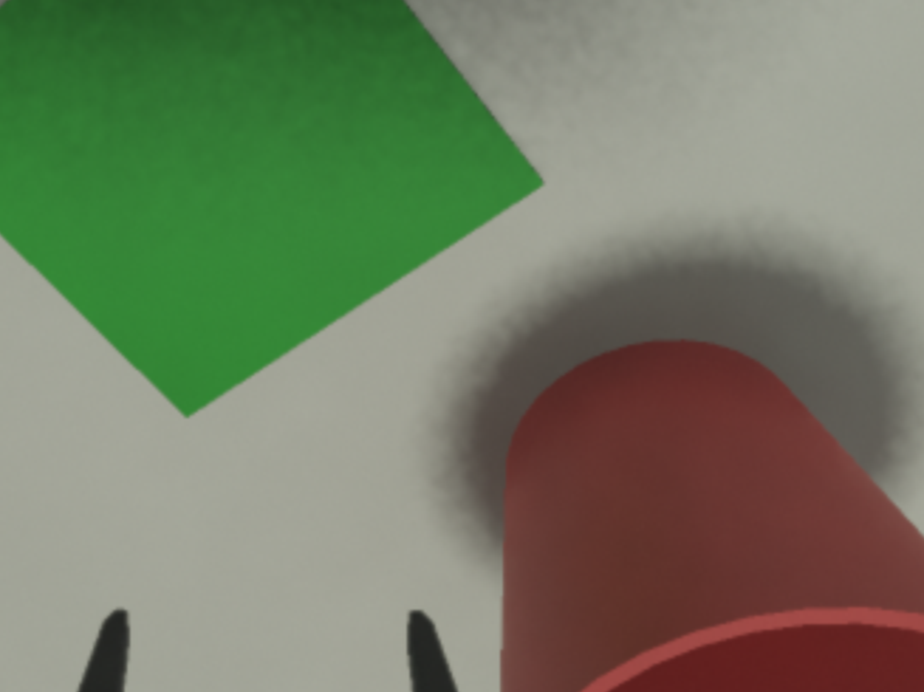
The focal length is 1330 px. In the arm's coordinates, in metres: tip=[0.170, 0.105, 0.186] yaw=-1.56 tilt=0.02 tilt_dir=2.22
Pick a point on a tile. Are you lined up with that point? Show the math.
Tile: pixel (213, 122)
Spot straight below the gripper: (280, 158)
Gap right in the picture ≈ -0.013 m
Gap up in the picture ≈ 0.007 m
Picture right, in the arm's axes = (cos(yaw), sin(yaw)) = (cos(-1.56), sin(-1.56)) = (0.011, -1.000)
Picture up, in the arm's axes = (-sin(yaw), cos(yaw)) = (1.000, 0.011)
Move = gap right * picture right + gap up * picture up = -0.013 * (0.011, -1.000) + 0.007 * (1.000, 0.011) = (0.007, 0.013) m
New position = tip + move = (0.170, 0.105) + (0.007, 0.013) = (0.177, 0.118) m
Distance to move = sqrt(0.007^2 + 0.013^2) = 0.015 m
Lined up (within 0.02 m)? 0.015 < 0.02, so yes
